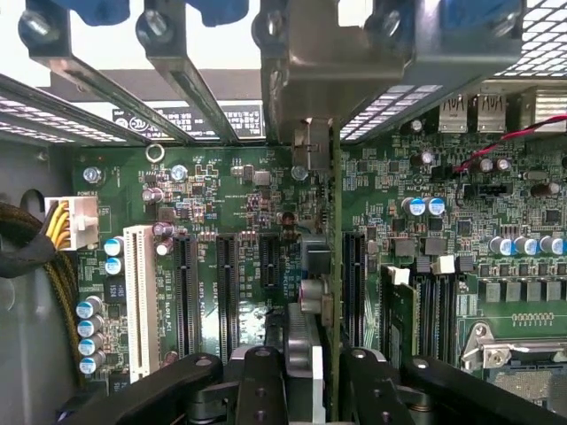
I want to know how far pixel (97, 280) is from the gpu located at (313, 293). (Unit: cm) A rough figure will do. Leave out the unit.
11
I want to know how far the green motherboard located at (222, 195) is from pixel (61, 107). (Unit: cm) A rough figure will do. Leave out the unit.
8
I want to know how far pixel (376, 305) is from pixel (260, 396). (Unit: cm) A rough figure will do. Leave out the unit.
11
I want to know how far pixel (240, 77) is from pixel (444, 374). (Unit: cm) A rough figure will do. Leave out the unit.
9
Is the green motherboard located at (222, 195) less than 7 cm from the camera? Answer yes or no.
No.
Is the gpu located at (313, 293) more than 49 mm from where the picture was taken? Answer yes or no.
Yes.
